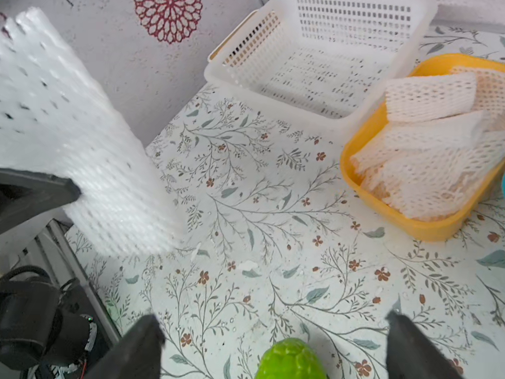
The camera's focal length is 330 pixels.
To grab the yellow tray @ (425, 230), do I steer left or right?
In the photo, the yellow tray @ (425, 230) is found to the right of the gripper.
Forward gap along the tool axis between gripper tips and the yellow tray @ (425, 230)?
To be level with the yellow tray @ (425, 230), the gripper must still advance 22.8 cm.
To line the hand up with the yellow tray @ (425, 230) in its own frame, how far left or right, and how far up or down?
In the gripper frame, pointing the fingers straight at the yellow tray @ (425, 230) calls for a shift of 16.4 cm right and 15.3 cm down.
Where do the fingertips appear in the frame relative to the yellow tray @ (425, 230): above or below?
In the frame, the fingertips are below the yellow tray @ (425, 230).
